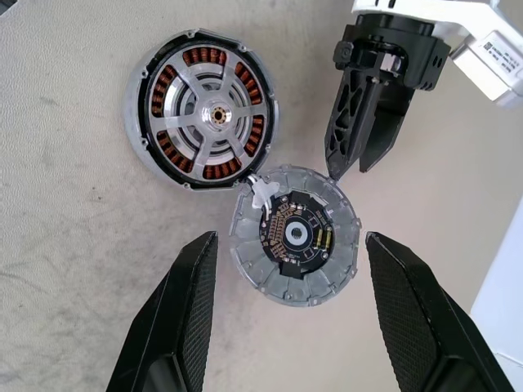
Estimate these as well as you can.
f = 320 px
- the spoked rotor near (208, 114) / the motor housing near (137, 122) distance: 3.9 cm
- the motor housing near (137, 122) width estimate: 9.2 cm
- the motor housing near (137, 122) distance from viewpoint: 17.4 cm
